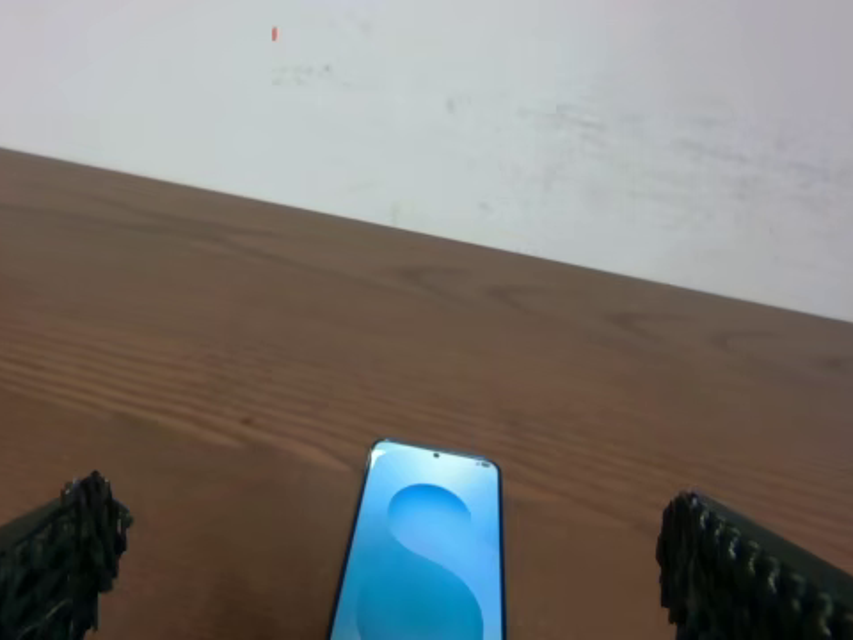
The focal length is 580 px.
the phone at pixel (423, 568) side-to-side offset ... right 0.016m
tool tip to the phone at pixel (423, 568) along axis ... 0.120m
